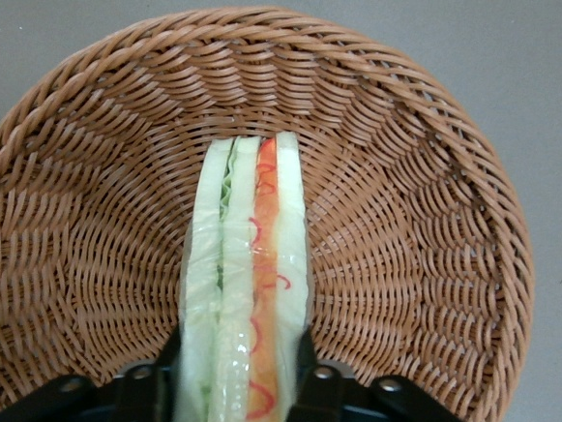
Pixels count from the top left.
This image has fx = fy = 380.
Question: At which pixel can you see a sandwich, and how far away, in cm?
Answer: (246, 294), 14 centimeters

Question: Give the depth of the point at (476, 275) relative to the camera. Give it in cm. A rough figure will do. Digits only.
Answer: 20

